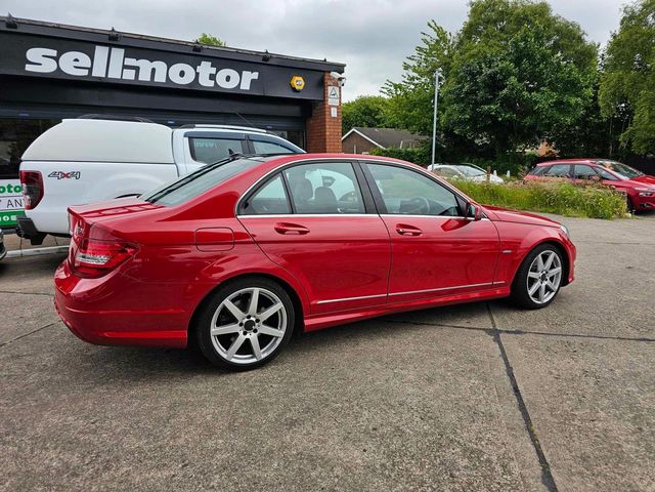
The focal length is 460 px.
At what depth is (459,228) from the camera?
3932 millimetres

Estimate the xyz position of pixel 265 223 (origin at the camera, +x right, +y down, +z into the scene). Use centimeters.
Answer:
(-42, -15, 313)

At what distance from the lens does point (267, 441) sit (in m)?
2.42

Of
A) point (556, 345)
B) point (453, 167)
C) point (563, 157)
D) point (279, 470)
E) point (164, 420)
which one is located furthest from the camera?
point (563, 157)

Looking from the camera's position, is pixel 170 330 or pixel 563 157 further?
pixel 563 157

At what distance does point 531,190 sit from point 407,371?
11274mm

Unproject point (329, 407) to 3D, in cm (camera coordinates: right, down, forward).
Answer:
(1, 95, 274)

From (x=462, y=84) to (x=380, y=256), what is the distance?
83.8 ft

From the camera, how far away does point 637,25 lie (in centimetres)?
1942

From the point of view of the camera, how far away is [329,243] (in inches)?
130

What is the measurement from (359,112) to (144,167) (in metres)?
75.0

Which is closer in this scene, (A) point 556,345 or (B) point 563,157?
(A) point 556,345

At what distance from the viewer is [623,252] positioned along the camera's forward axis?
23.9ft

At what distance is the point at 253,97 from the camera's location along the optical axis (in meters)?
11.1

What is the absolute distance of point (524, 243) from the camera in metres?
4.28

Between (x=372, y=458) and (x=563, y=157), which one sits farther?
(x=563, y=157)

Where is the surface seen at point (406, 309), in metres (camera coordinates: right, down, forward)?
(0.65, 0.52, 3.81)

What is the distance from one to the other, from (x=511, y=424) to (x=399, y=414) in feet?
2.01

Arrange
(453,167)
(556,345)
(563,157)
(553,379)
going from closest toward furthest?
(553,379) < (556,345) < (453,167) < (563,157)

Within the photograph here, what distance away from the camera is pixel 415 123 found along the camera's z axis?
1222 inches

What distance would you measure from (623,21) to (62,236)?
2356 cm

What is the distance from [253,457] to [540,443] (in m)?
1.49

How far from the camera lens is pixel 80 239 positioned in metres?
2.97
